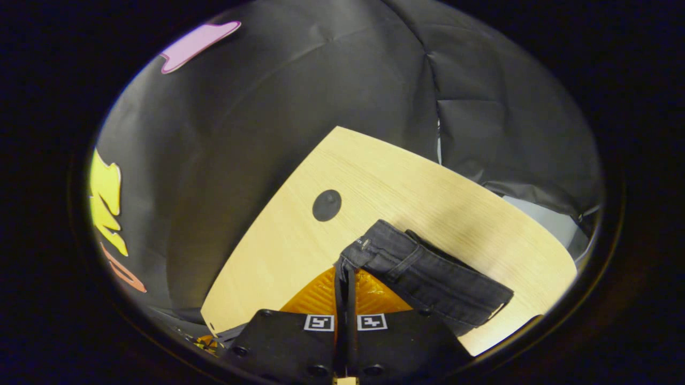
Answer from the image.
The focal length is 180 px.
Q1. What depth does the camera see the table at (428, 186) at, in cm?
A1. about 18.0 cm

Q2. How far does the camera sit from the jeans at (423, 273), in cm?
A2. about 12.9 cm

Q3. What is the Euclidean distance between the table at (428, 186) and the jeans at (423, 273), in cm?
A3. about 10.8 cm

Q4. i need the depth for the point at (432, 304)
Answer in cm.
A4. about 10.6 cm

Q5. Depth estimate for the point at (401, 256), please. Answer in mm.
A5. about 144 mm

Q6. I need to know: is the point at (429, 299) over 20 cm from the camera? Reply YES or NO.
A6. NO

